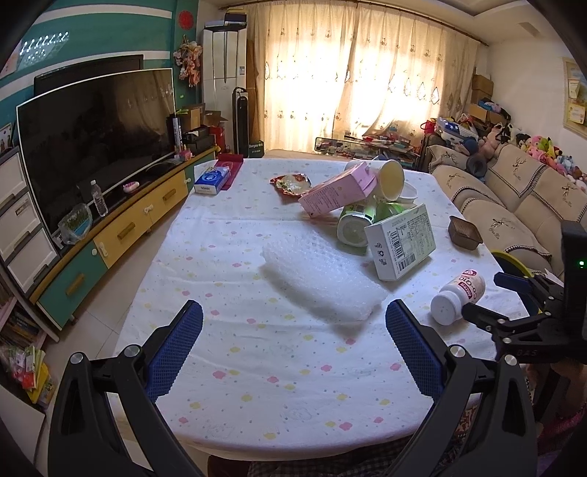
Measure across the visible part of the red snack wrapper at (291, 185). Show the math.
True span ≈ 7.6 cm
Opposite edges: (275, 187), (311, 184)
Span in the image = sqrt((311 - 275)^2 + (187 - 184)^2) = 36 px
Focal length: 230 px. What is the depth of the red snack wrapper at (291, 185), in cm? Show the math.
Distance from the camera = focal length * true span / span in the image = 230 * 7.6 / 36 = 48.6 cm
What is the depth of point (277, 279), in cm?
27.3
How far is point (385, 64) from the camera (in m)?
1.94
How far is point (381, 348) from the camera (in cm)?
20.0
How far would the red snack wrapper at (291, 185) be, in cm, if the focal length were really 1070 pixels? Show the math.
Distance from the camera = focal length * true span / span in the image = 1070 * 7.6 / 36 = 225.9 cm
